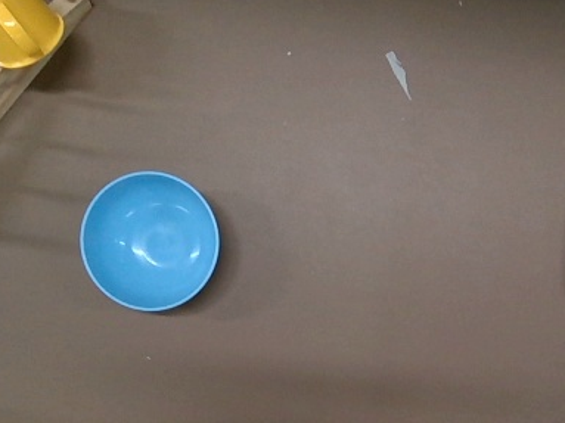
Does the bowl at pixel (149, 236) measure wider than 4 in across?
Yes
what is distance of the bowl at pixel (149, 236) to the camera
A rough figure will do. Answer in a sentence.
Relative to the camera, the bowl at pixel (149, 236) sits at a depth of 59 cm.
